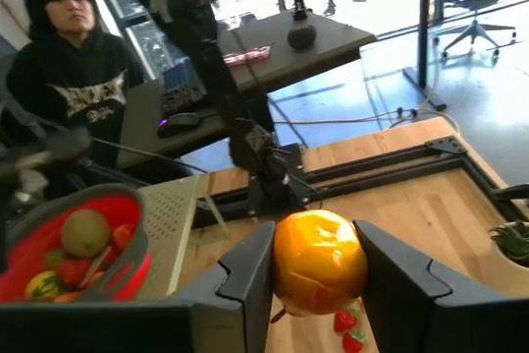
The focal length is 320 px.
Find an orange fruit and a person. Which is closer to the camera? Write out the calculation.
Orange fruit: at (320, 258), depth ~ 8.4 cm
Person: at (76, 59), depth ~ 120.9 cm
Compare the depths: 8.4 < 120.9
Answer: orange fruit
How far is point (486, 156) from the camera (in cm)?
182.8
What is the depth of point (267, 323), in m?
0.086
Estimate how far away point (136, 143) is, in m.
0.888
